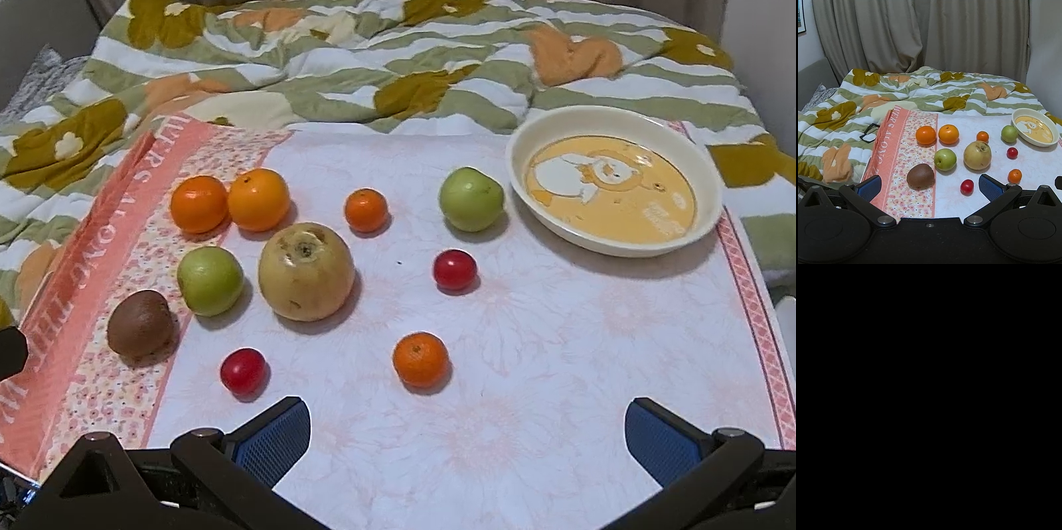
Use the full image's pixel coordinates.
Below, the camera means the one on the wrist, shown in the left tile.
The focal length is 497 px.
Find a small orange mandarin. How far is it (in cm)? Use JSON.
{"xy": [421, 359], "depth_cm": 31.4}
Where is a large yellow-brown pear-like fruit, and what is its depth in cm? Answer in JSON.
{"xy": [306, 273], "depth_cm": 32.7}
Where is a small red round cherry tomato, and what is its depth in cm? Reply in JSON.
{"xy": [244, 369], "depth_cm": 31.4}
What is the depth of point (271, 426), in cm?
10.8
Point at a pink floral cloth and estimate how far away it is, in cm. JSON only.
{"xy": [524, 355], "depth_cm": 34.4}
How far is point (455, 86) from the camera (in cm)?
82.4
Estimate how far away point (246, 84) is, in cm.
94.4
